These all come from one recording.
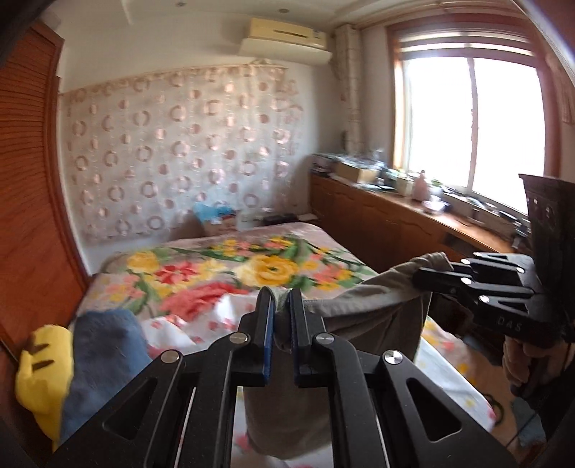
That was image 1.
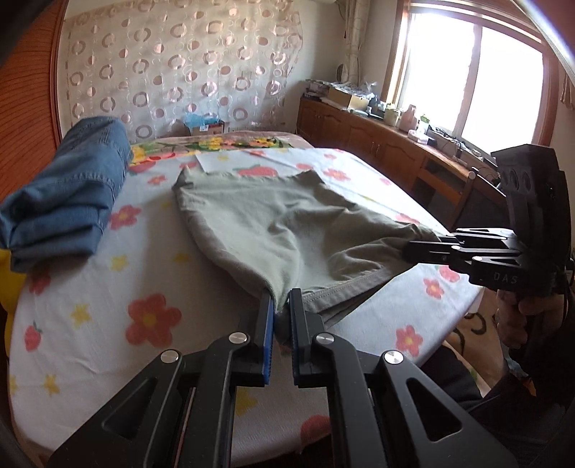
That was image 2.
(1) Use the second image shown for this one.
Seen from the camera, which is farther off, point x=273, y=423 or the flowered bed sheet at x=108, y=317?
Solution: The flowered bed sheet at x=108, y=317.
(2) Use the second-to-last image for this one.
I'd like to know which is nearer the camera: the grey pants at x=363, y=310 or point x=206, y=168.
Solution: The grey pants at x=363, y=310.
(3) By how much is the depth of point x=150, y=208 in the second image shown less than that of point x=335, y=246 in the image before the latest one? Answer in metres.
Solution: 1.06 metres.
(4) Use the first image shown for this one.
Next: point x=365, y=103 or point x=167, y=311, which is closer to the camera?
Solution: Point x=167, y=311.
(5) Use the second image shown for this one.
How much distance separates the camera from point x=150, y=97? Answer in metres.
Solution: About 1.32 metres.
